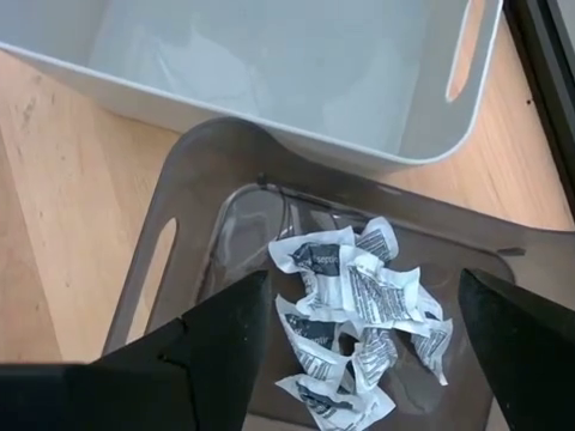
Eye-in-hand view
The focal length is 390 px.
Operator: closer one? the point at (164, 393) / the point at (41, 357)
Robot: the point at (164, 393)
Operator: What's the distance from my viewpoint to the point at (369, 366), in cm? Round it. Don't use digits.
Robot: nineteen centimetres
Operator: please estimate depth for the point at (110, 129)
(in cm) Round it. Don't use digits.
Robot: twenty-two centimetres
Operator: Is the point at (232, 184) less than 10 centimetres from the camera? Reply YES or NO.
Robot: NO
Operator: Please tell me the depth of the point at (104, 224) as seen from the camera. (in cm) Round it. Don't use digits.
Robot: twenty-two centimetres
